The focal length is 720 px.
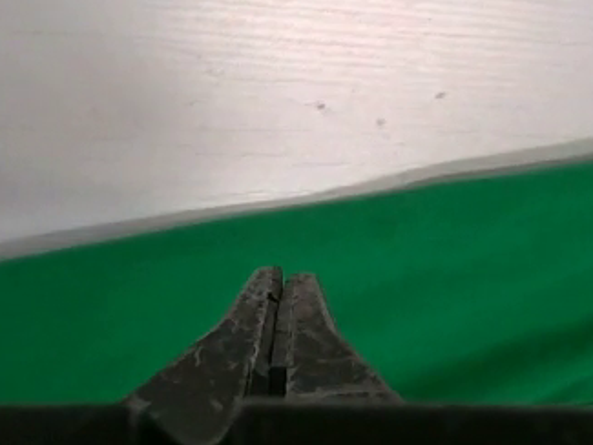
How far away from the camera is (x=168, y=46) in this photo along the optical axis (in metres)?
0.194

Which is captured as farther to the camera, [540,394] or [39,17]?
[540,394]

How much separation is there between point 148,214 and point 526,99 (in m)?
0.120

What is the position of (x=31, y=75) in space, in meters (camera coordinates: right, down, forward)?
(-0.070, -0.039, 0.189)

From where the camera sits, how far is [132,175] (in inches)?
7.97

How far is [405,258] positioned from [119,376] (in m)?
0.095

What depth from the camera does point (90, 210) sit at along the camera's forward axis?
203mm

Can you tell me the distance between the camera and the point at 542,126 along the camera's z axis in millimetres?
225

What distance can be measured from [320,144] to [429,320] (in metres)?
0.070

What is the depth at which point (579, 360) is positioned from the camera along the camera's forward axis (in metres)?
0.249

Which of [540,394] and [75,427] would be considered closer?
[75,427]

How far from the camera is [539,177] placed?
229 mm

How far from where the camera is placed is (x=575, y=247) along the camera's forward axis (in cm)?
23.7

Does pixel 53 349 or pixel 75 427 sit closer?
pixel 75 427

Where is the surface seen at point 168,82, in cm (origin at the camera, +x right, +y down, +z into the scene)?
(-3.5, -3.8, 19.7)

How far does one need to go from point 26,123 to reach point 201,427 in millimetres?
144

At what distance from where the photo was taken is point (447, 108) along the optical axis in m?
0.216

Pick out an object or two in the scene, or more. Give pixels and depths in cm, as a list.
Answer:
- green shirt [566,254]: 23.7 cm
